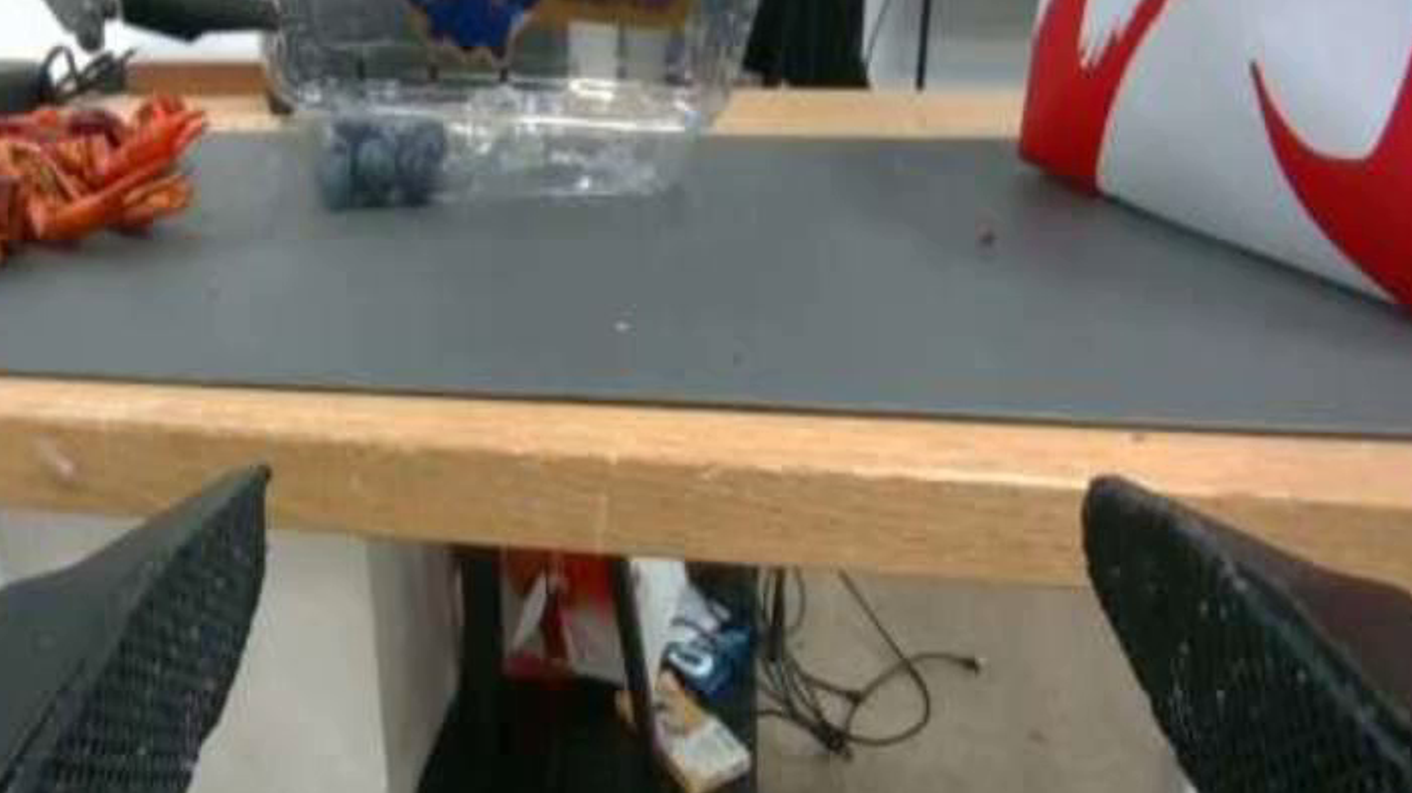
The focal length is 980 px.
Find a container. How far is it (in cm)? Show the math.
Pixel: (504, 29)
Opposite edges: (282, 25), (755, 4)
Apparent size = sqrt((755 - 282)**2 + (25 - 4)**2) = 473 px
Actual size ~ 20.8 cm
Depth = focal length * actual size / apparent size = 980 * 20.8 / 473 = 43.1 cm
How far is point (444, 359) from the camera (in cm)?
30.1
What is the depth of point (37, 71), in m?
0.797
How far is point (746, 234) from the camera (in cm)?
42.1
